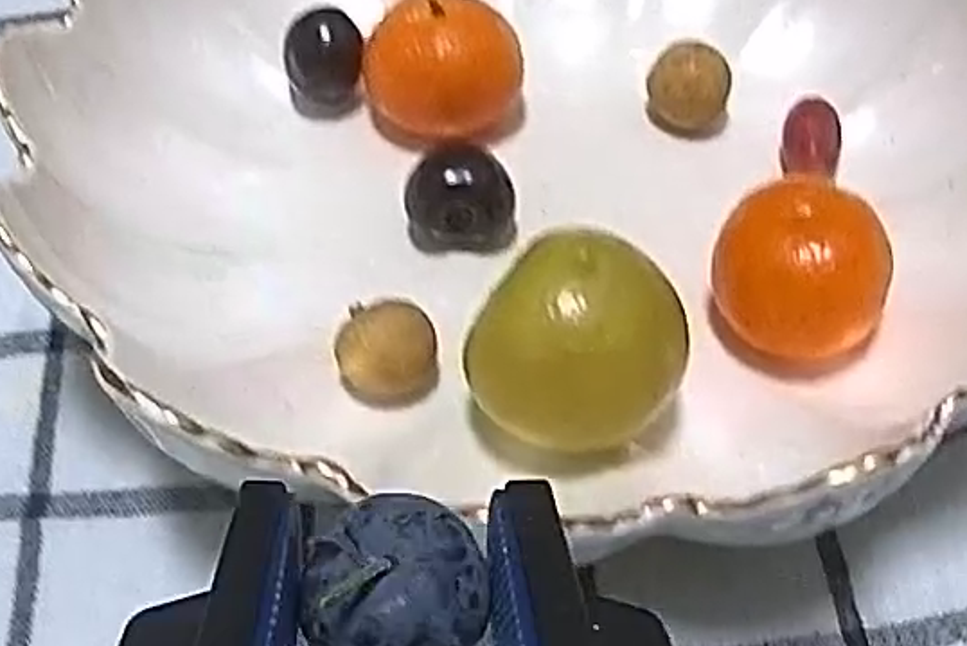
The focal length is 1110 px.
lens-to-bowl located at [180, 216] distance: 29.4 centimetres
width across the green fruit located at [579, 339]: 4.3 centimetres
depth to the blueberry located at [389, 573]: 10.9 centimetres
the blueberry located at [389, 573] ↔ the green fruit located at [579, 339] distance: 11.7 centimetres
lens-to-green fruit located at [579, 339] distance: 21.9 centimetres
